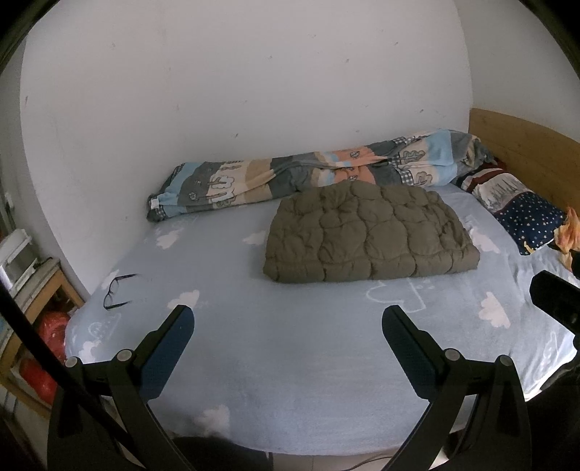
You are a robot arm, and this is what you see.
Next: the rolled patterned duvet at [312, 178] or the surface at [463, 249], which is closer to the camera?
surface at [463, 249]
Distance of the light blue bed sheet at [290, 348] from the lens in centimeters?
37.9
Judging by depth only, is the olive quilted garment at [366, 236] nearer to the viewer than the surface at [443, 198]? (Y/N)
Y
